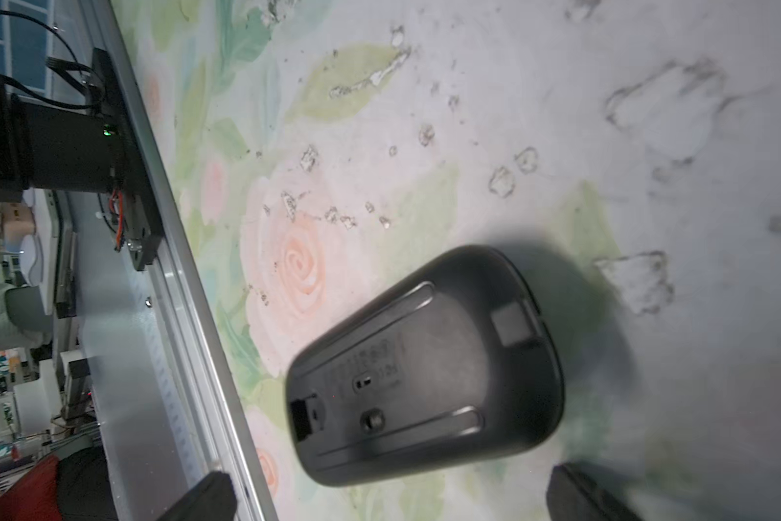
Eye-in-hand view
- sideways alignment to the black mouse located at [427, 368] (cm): 1.2 to the right
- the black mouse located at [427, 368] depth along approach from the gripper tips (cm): 1.0
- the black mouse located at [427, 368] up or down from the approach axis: up
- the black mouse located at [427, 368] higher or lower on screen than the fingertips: higher
